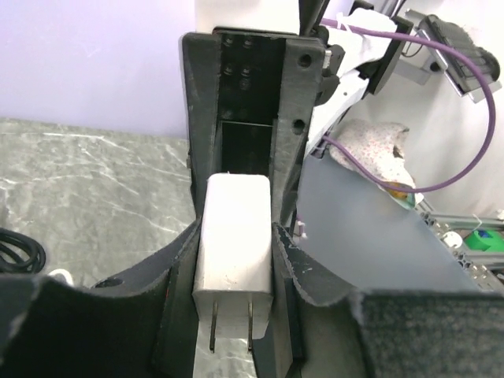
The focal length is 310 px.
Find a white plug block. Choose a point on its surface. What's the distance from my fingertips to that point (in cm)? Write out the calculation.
Where the fingertips would meet: pixel (238, 227), depth ≈ 14.9 cm
White plug block: pixel (233, 268), depth ≈ 10.8 cm
Forward = object depth − fingertip depth = 10.8 − 14.9 = -4.1 cm
Right of the fingertips ≈ 0.0 cm
Down from the fingertips ≈ 0.9 cm
Distance = √(forward² + right² + down²) = √((-4.1)² + 0.0² + 0.9²) = 4.2 cm
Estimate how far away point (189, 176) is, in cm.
60.1
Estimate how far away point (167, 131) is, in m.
0.704
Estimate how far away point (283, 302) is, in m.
0.087
